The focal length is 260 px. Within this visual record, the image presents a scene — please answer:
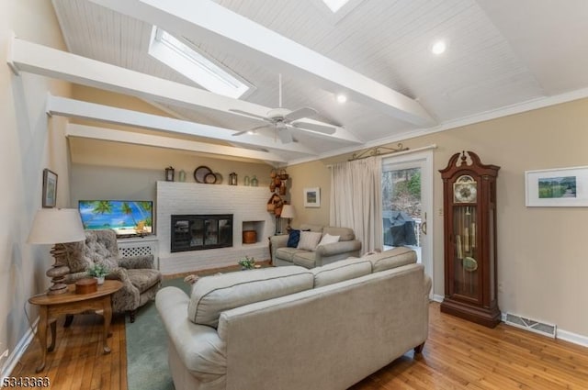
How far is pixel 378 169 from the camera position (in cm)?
445

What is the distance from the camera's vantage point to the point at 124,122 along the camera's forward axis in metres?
3.56

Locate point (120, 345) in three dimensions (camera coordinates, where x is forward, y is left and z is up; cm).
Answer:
(246, 163, -142)

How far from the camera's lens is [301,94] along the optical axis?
3.91m

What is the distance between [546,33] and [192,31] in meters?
2.72

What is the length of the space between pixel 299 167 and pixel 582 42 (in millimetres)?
4902

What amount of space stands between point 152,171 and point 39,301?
12.5ft

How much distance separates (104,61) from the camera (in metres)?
4.25

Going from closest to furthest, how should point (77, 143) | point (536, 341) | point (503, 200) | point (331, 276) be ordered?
1. point (331, 276)
2. point (536, 341)
3. point (503, 200)
4. point (77, 143)

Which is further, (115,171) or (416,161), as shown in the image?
(115,171)

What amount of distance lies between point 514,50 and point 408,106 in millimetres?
1033

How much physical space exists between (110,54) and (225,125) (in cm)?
233

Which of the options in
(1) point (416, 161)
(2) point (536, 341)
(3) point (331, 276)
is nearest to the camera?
(3) point (331, 276)

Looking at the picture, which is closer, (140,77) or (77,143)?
(140,77)

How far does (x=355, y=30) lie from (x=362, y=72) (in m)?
0.57

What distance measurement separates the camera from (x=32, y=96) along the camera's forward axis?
8.70ft

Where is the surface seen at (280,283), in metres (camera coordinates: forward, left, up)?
(1.56, 0.08, -0.53)

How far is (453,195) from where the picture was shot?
10.7ft

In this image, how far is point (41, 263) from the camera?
117 inches

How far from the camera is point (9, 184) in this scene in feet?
7.02

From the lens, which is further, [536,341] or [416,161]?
[416,161]

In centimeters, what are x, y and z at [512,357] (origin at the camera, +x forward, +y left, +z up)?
(229, -191, -143)

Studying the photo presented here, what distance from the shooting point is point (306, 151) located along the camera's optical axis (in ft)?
18.1
